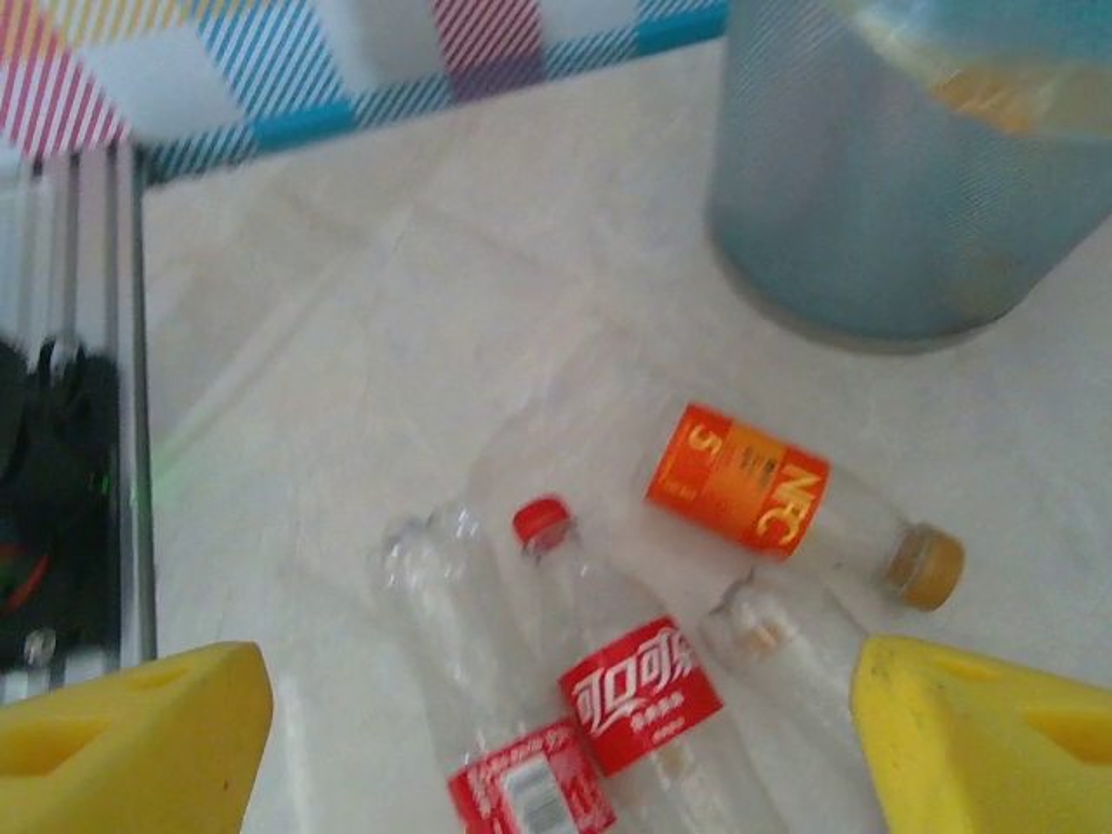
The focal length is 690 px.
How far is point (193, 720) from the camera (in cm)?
7.6
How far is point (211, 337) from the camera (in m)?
0.456
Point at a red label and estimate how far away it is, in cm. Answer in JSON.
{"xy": [643, 690], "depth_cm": 28.3}
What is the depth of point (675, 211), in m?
0.480
